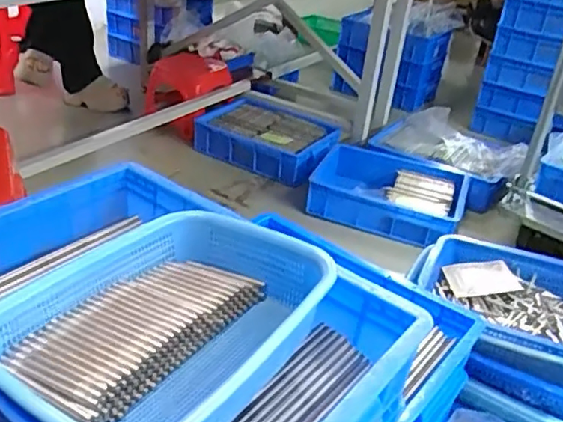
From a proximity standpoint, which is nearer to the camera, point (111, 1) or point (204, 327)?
point (204, 327)

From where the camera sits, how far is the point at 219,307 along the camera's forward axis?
55.9cm

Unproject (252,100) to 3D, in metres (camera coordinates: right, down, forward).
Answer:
(-0.100, -0.379, 2.036)

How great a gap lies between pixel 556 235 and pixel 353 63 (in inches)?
50.12

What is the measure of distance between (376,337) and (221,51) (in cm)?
179.8

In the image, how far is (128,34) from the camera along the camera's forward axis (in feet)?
8.378

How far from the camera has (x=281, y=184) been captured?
1778mm

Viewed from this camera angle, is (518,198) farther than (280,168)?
No

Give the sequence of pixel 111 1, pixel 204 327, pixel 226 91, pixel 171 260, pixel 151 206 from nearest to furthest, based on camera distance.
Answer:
pixel 204 327 → pixel 171 260 → pixel 151 206 → pixel 226 91 → pixel 111 1

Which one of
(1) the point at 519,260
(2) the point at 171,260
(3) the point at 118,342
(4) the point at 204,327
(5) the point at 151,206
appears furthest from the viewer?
(1) the point at 519,260

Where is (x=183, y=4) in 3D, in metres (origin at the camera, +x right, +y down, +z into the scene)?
(-0.379, -0.799, 2.281)

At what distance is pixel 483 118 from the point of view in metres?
2.230

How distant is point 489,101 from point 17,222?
194.2 cm

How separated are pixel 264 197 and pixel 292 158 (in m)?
0.141

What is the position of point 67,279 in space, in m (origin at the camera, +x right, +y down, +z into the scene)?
(-0.190, 0.061, 0.518)

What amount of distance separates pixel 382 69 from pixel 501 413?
127.3 centimetres

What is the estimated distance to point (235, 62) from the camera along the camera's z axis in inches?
86.15

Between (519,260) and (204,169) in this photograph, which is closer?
(519,260)

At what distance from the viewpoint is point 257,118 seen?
1933 millimetres

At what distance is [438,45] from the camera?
2377mm

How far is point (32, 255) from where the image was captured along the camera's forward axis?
2.037ft

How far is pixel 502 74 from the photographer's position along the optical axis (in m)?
2.129

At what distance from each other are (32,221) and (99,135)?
39.93 inches
